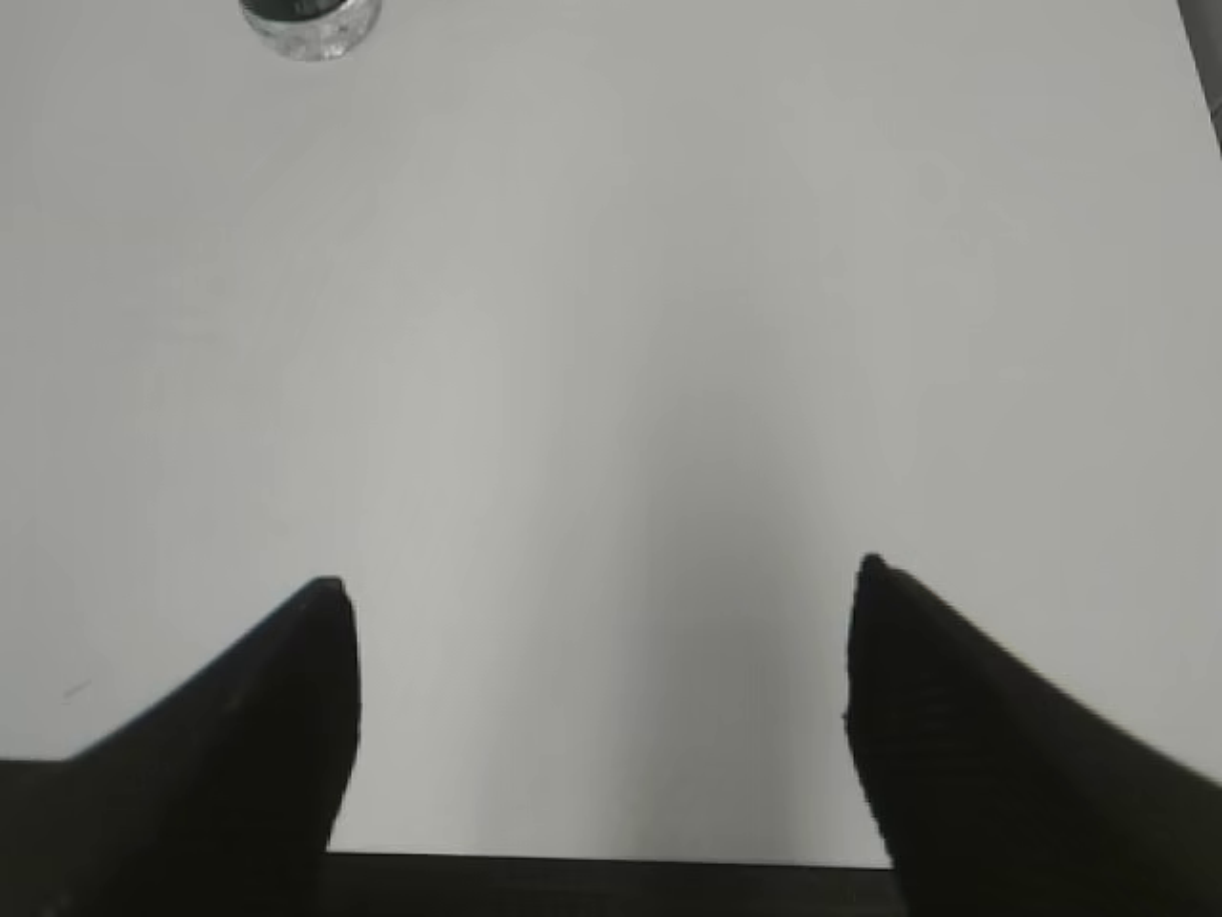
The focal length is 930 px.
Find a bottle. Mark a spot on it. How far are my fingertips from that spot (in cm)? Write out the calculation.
Where the fingertips would meet: pixel (606, 620), depth ≈ 12.1 cm
Bottle: pixel (302, 29), depth ≈ 44.7 cm
Ahead = object depth − fingertip depth = 44.7 − 12.1 = 32.6 cm
Right of the fingertips ≈ -14.7 cm
Down from the fingertips ≈ -21.2 cm
Total distance = √(ahead² + right² + down²) = √(32.6² + (-14.7)² + (-21.2)²) = 41.6 cm
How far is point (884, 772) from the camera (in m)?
0.108
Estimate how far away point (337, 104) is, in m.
0.441
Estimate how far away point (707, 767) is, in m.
0.328
